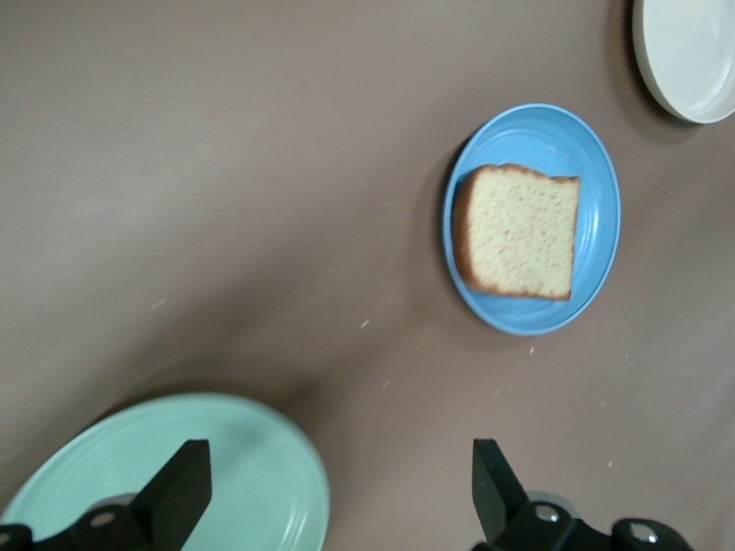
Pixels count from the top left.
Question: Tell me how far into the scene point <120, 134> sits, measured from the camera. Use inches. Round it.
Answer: 11

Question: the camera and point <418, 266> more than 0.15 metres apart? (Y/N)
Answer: Y.

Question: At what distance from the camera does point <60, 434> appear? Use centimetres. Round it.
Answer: 28

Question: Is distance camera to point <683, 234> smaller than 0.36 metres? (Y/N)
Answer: N.

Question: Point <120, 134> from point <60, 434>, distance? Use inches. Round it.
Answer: 8

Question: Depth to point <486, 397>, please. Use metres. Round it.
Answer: 0.41

